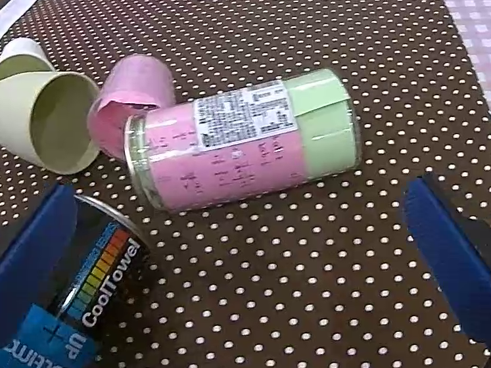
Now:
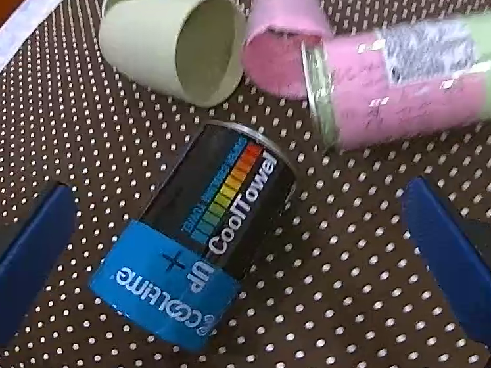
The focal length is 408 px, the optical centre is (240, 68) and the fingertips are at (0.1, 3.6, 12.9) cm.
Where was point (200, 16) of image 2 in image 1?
[56, 93]
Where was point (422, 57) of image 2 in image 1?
[234, 122]
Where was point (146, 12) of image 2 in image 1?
[12, 91]
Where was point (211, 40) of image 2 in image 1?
[72, 114]
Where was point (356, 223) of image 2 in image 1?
[191, 280]
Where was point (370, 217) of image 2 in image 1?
[204, 274]
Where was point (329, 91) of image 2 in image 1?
[148, 159]
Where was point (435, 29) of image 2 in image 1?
[251, 94]
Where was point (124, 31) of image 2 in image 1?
out of view
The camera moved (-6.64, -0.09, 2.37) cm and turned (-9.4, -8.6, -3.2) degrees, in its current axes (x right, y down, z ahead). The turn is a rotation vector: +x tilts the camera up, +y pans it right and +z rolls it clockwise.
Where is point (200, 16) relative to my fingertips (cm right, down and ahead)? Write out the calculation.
In image 1: (56, 93)
Lens distortion: too large to triangulate
Depth ≈ 28.7 cm
Right of the camera = (x - centre x) × depth / focal length = (200 - 240) × 28.7 / 408 = -2.8 cm
Down from the camera = (y - centre y) × depth / focal length = (16 - 68) × 28.7 / 408 = -3.7 cm
From the fingertips = (right, down, depth) - fingertips = (-2.8, -3.7, 28.7) - (0.1, 3.6, 12.9) = (-2.9, -7.3, 15.8) cm
Between the fingers? no
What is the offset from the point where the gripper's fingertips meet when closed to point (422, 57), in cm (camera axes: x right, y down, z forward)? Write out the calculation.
In image 1: (234, 122)
Lens distortion: too large to triangulate
Depth ≈ 20.0 cm
Right of the camera ≈ 9.7 cm
Down from the camera ≈ -0.6 cm
From the fingertips = (right, down, depth) - fingertips = (9.7, -0.6, 20.0) - (0.1, 3.6, 12.9) = (9.6, -4.2, 7.1) cm
Between the fingers? no
